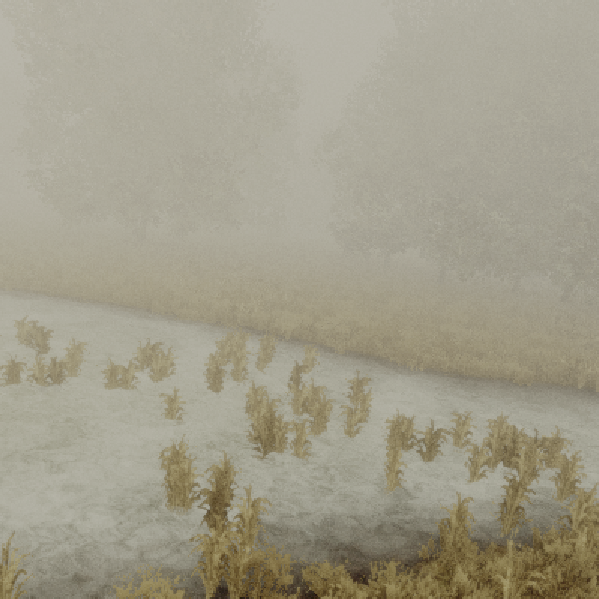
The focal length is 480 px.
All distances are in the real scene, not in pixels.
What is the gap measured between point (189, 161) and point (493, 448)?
20683mm

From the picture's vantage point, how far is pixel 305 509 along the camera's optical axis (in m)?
6.27

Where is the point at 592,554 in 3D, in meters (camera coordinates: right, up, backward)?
(3.20, -2.83, -5.35)

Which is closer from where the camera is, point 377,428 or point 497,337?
point 377,428

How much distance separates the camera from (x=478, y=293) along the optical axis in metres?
27.1

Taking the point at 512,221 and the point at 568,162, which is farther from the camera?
the point at 512,221

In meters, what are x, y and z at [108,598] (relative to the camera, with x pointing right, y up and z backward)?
(-1.83, -2.88, -4.26)

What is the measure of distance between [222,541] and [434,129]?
28.1 metres

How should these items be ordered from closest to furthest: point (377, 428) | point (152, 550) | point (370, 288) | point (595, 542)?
1. point (152, 550)
2. point (595, 542)
3. point (377, 428)
4. point (370, 288)

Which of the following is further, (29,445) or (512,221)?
(512,221)

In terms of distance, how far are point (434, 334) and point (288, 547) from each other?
36.2 feet

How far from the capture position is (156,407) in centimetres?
883

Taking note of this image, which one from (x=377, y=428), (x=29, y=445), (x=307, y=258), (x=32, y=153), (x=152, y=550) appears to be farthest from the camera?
(x=307, y=258)

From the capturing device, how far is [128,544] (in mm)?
5055

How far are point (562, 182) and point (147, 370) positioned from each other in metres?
22.1

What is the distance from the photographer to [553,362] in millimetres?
14467

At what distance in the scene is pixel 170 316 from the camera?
14771 millimetres

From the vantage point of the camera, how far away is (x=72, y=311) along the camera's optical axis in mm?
13790

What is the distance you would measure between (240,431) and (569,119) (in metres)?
22.9

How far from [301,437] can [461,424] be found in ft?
10.2

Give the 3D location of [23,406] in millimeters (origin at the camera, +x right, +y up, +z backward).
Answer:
(-4969, -1926, -8105)

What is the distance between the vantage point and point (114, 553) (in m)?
4.88
